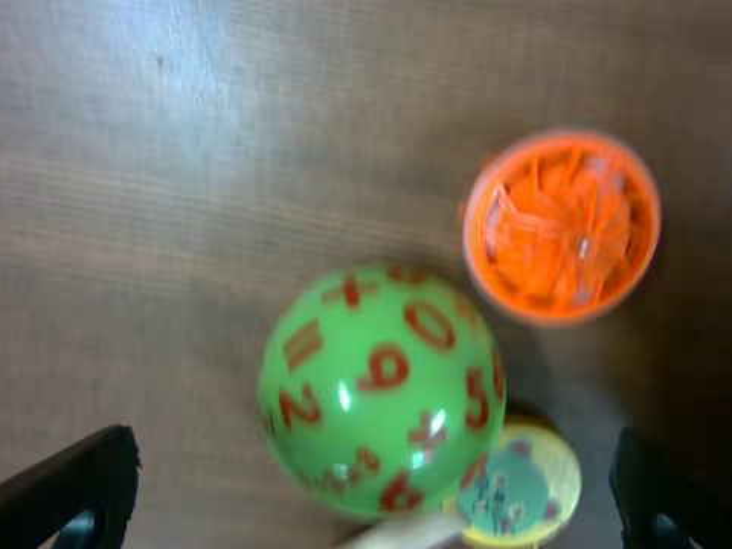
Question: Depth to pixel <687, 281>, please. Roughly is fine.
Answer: It's roughly 15 centimeters from the lens.

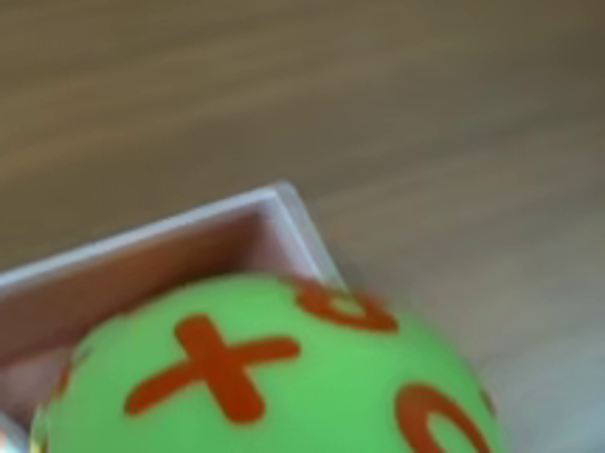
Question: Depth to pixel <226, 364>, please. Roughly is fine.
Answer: It's roughly 7 centimeters from the lens.

